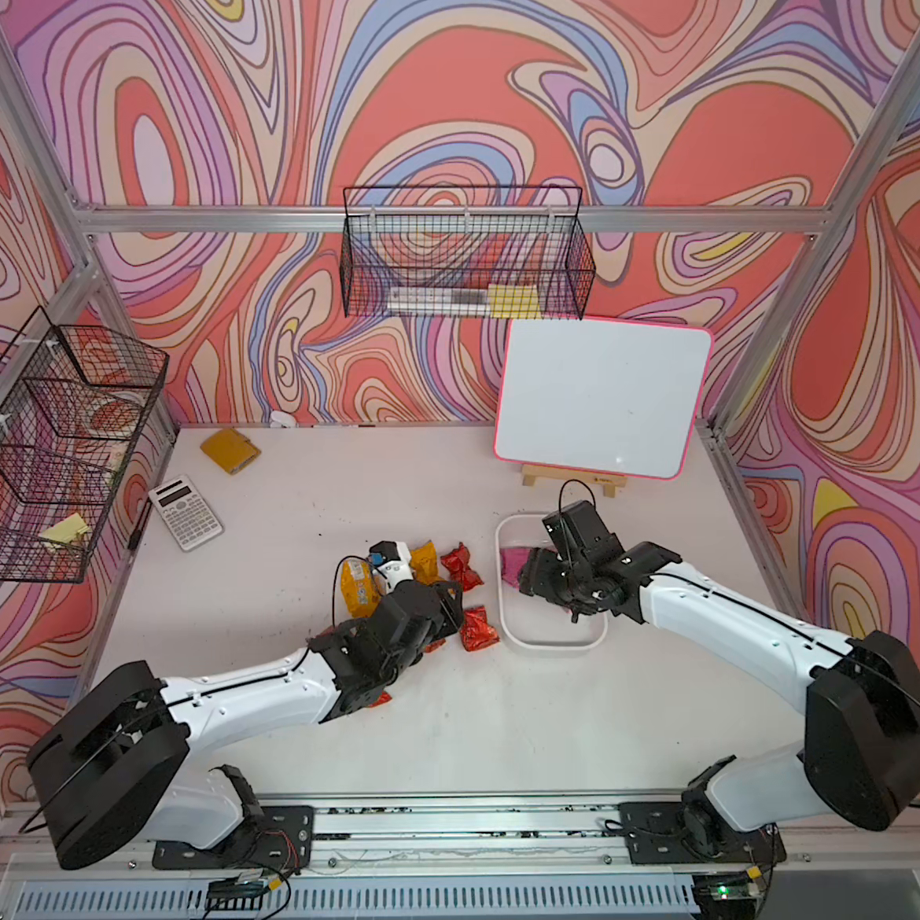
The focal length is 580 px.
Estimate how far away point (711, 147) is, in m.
0.83
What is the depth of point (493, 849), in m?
0.74
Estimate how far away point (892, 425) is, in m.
0.80
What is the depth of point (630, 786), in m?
0.79
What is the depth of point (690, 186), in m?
0.91
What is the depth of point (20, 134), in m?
0.79
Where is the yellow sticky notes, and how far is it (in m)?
(509, 300), 0.836 m
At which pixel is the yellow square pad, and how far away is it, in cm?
(233, 450), 118.0 cm
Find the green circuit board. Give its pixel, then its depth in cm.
(242, 892), 71.1 cm
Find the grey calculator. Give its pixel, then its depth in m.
(183, 510), 1.068 m
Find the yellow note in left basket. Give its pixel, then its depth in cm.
(71, 529), 72.5 cm
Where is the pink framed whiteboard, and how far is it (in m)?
(601, 397), 1.027 m
